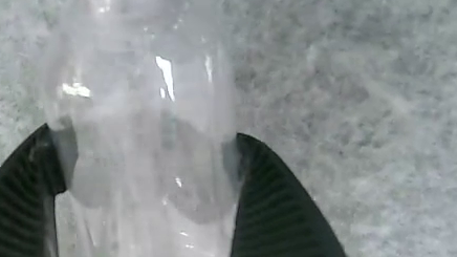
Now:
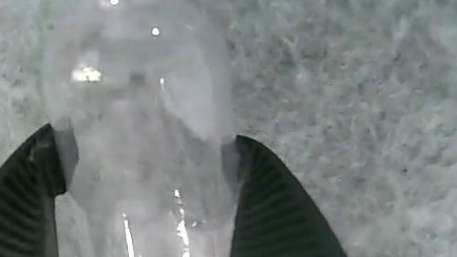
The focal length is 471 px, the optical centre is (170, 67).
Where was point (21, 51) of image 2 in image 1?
[18, 100]
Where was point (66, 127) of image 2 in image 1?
moved
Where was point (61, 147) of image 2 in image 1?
on the gripper
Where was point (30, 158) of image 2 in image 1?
on the gripper
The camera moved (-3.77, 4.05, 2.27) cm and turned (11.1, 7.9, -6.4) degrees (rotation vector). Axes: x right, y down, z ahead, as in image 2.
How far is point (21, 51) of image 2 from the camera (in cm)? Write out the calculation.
Same point in image 1: (18, 100)
Lens distortion: small
Corrected for the turn = (18, 100) rotated by (-11.1, -7.9, 6.4) degrees = (-72, 176)
Parallax in y = 176 − 51 = 125 px
Pixels from centre = 176 − 67 = 109 px
Depth = (focal length × move down − pixels from centre × move ahead) / parallax = (471 × 4.05 − 109 × 2.27) / 125 = (1907.55 − 247.43) / 125 = 1660.12 / 125 = 13.3 cm
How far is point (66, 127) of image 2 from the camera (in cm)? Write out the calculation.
Same point in image 1: it moved, so can't triangulate
Depth ≈ 12.7 cm
